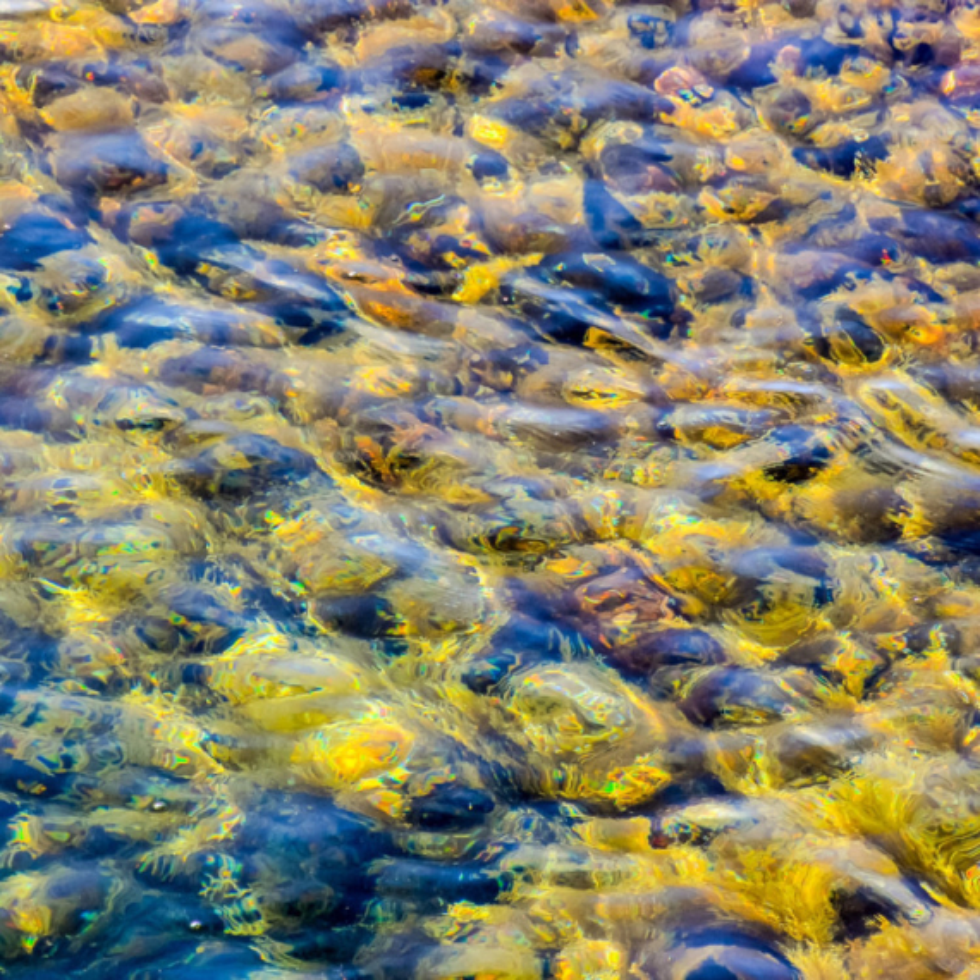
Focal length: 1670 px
Q1. longest dimension the dark stone at (x=439, y=882)
A1. 0.15 m.

Q2. Distance of the dark stone at (x=439, y=882) from the lens?
A2. 2.02 m.

